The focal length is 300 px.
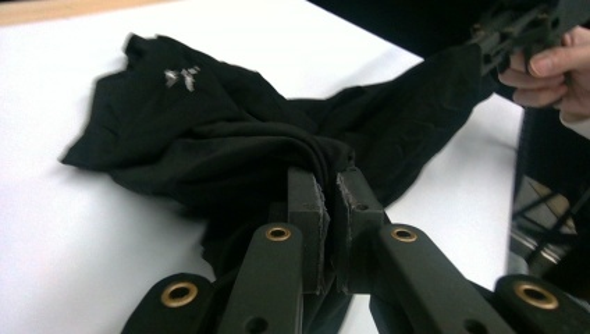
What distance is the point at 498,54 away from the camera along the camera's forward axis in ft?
0.769

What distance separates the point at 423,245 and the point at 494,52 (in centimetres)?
23.4

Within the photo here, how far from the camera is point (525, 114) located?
1.530ft

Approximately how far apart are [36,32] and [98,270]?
27.6 cm

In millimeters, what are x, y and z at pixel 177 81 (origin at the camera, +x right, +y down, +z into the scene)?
(-89, -65, 229)

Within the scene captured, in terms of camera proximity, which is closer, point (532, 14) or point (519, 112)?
point (532, 14)

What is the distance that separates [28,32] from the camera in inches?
11.69

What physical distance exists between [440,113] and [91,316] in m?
0.233

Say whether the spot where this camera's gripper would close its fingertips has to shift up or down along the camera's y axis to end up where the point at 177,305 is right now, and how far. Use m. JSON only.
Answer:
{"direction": "down", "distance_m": 0.018}

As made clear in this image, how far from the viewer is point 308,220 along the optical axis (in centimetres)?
8.2

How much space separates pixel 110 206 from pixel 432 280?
201 mm

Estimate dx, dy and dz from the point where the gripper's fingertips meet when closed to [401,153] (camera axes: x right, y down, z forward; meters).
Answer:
(0.058, -0.015, 0.079)

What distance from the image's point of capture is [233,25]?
423 millimetres

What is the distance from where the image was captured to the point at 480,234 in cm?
26.2

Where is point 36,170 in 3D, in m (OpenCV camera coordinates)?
(-0.171, 0.003, 0.199)

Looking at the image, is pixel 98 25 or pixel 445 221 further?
pixel 98 25

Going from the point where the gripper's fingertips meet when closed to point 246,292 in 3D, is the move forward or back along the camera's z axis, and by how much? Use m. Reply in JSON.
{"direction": "back", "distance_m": 0.058}

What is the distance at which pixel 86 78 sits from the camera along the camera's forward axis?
0.893 feet

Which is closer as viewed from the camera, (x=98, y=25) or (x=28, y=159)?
(x=28, y=159)

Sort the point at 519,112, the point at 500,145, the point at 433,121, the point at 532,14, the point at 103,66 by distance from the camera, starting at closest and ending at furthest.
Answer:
the point at 433,121
the point at 532,14
the point at 103,66
the point at 500,145
the point at 519,112

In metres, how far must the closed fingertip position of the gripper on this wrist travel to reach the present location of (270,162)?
0.027

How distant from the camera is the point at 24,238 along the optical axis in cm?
17.0

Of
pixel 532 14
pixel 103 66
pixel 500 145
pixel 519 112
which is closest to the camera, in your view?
pixel 532 14

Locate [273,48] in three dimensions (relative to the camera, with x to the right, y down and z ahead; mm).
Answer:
(-27, -161, 408)

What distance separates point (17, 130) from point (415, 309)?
0.922 ft

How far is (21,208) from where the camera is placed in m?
0.180

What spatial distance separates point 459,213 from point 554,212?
1102 millimetres
